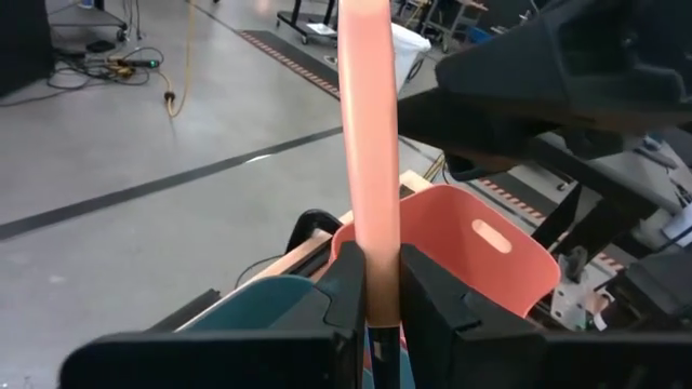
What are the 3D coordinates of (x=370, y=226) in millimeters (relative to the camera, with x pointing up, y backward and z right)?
(-8, -100, 6)

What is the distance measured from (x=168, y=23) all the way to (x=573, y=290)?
375.0cm

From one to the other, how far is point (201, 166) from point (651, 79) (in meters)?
1.933

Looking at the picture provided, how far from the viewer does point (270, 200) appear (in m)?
1.800

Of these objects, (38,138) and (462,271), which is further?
(38,138)

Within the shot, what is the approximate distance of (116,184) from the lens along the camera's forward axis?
155.9cm

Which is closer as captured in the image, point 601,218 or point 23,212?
point 601,218

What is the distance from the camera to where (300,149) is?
2269mm

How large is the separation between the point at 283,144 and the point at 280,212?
0.651 meters

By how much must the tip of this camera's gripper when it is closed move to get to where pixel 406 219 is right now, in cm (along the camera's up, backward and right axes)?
(-1.1, -36.3, 6.7)

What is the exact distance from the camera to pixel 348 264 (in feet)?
0.294

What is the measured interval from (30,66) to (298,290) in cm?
239.8

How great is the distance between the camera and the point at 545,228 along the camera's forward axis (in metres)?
1.363

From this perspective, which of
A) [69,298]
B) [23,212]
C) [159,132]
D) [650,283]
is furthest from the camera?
[159,132]

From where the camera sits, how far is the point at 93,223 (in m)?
1.369

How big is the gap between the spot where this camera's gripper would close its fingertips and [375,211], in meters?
0.018

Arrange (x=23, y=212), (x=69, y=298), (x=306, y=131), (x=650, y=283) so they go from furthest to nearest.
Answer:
1. (x=306, y=131)
2. (x=23, y=212)
3. (x=69, y=298)
4. (x=650, y=283)

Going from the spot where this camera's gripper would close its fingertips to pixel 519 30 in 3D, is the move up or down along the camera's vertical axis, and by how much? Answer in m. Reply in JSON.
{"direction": "up", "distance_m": 0.069}

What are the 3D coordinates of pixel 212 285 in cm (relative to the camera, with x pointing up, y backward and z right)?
(-33.5, -132.2, -51.7)

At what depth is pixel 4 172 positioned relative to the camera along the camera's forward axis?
141.8cm

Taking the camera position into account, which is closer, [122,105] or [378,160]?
[378,160]

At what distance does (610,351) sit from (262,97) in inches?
110.37

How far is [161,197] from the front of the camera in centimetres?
158.7

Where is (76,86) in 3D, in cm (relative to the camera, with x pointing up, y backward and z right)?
(64.3, -201.1, -158.3)

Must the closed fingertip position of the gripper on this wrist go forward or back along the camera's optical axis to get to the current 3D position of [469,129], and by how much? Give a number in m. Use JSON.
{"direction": "forward", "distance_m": 0.038}

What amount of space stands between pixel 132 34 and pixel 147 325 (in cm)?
258.4

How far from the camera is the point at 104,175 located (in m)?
1.575
